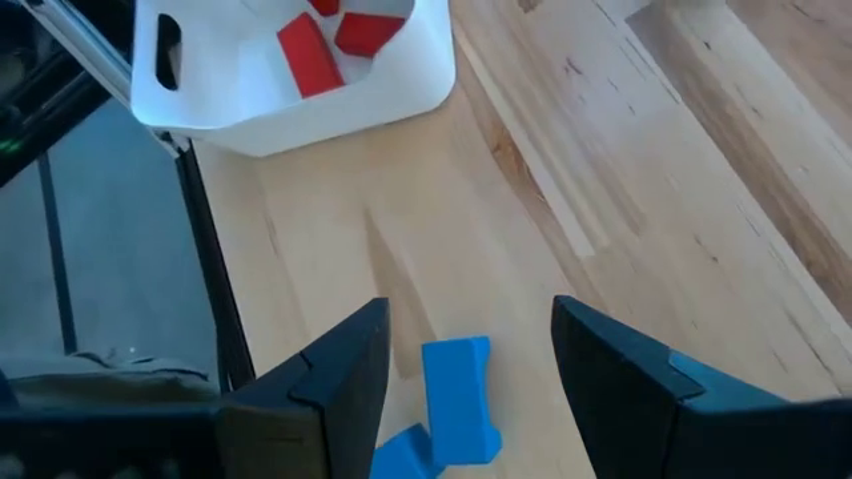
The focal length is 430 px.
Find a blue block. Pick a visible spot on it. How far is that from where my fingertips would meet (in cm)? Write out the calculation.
Where the fingertips would meet: at (476, 313), depth ≈ 10.9 cm
Blue block: at (466, 434), depth ≈ 20.7 cm
Forward = object depth − fingertip depth = 20.7 − 10.9 = 9.8 cm
Right of the fingertips ≈ 0.5 cm
Down from the fingertips ≈ 7.5 cm
Total distance = √(forward² + right² + down²) = √(9.8² + 0.5² + 7.5²) = 12.4 cm
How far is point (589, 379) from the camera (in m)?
0.084
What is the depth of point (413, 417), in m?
0.253
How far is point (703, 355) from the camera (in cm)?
20.7
